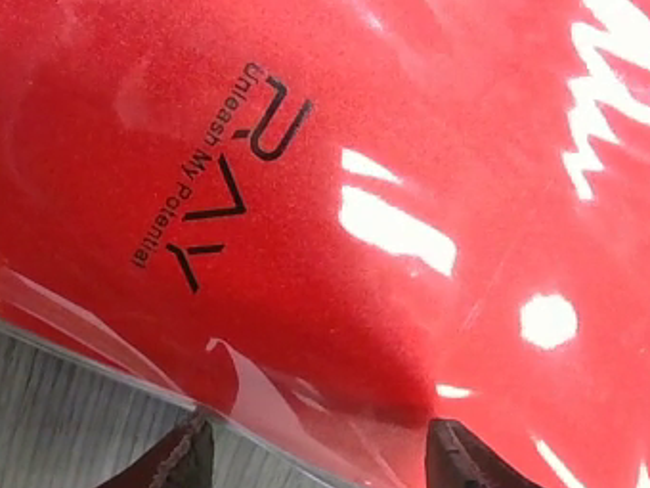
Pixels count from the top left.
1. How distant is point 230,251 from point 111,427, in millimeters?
Around 44 mm, point to point.
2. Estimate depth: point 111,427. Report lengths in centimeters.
Roughly 14.7 cm.
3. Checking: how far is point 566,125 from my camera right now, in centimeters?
Its depth is about 14.2 cm.
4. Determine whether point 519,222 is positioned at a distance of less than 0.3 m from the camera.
yes
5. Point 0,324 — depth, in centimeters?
13.6 cm.
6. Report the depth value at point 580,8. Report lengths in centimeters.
About 13.6 cm from the camera.
